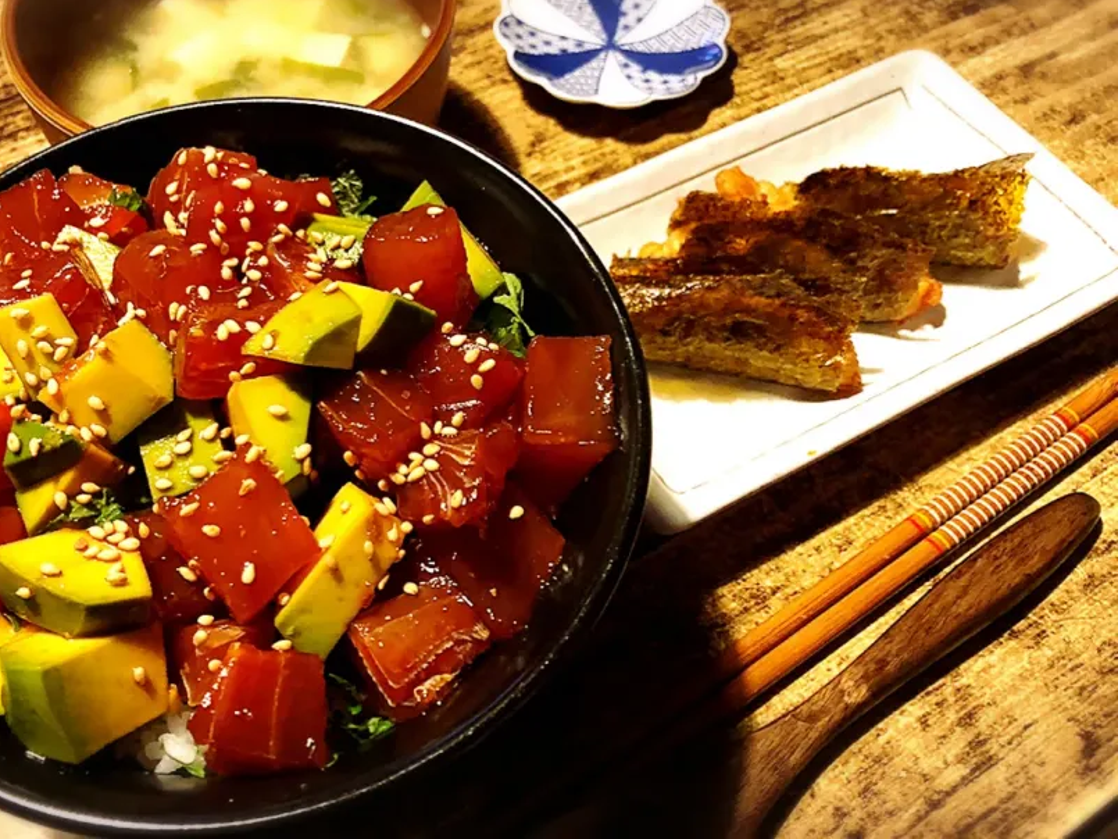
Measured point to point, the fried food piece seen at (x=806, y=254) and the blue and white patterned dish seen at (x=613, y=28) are eleven centimetres apart.
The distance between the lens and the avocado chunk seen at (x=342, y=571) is twenty-eight centimetres.
